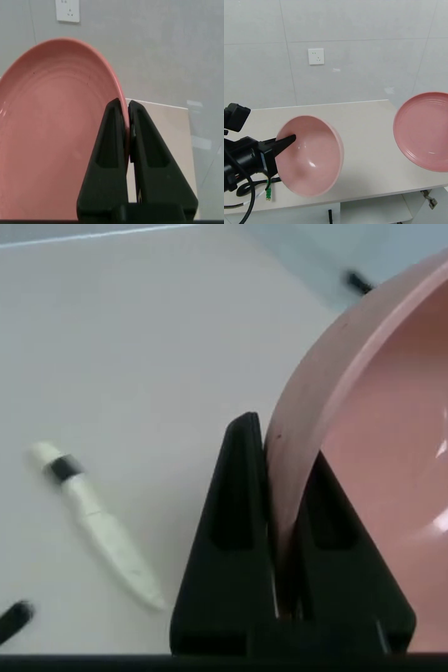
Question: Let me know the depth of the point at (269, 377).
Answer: 57.9 centimeters

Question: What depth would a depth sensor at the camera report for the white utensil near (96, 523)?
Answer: 38.5 centimeters

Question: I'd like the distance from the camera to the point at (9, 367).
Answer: 48.7 centimeters

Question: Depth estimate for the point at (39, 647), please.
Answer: 32.0 centimeters

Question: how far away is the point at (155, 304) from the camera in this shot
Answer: 62.2 centimeters

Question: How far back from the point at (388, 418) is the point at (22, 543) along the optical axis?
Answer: 22.4 centimeters

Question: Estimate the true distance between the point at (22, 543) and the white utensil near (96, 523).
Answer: 6.5 centimeters

